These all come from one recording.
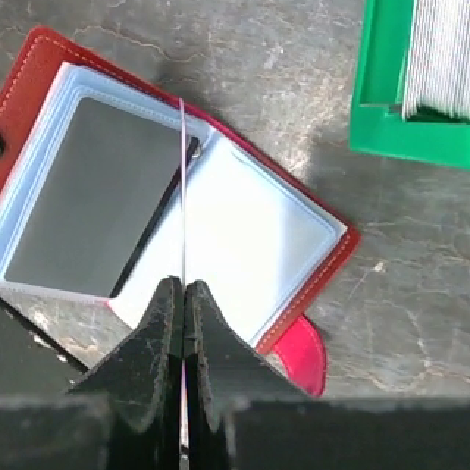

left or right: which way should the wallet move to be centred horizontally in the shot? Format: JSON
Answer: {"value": "right"}
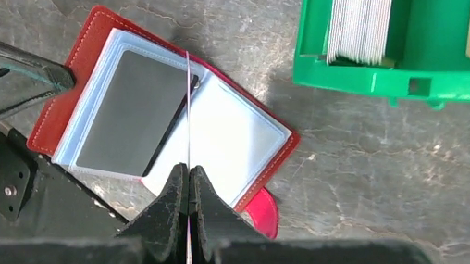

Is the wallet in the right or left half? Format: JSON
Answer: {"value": "left"}
